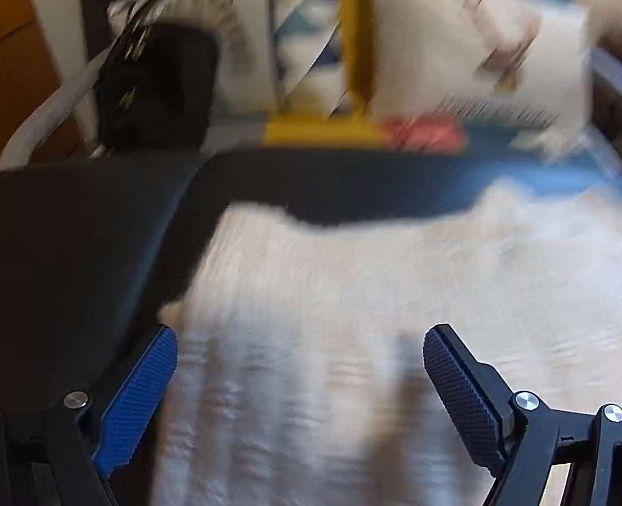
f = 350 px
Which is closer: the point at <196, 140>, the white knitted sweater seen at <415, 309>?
white knitted sweater seen at <415, 309>
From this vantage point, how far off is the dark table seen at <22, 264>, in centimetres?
21.6
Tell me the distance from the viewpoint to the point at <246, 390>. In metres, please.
0.120
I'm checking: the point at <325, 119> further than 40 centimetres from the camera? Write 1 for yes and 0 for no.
1
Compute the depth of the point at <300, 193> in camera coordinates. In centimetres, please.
24.0
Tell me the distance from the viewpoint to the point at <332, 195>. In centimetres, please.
23.6
